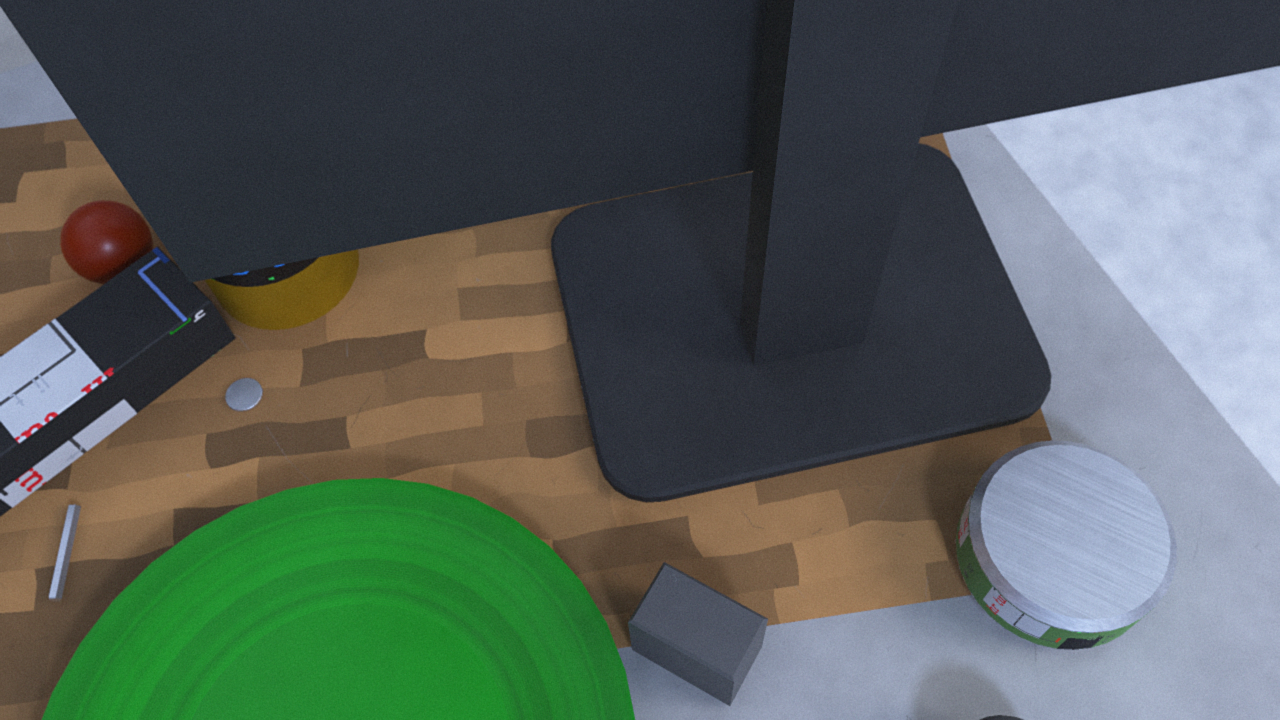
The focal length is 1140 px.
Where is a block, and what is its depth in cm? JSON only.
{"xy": [697, 633], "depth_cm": 44.8}
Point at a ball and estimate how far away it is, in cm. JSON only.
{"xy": [104, 239], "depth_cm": 56.0}
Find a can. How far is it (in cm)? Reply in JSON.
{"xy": [1065, 545], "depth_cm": 47.1}
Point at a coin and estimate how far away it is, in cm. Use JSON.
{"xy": [244, 394], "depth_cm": 55.6}
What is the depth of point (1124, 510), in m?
0.477
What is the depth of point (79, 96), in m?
0.351
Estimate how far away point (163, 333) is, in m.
0.534
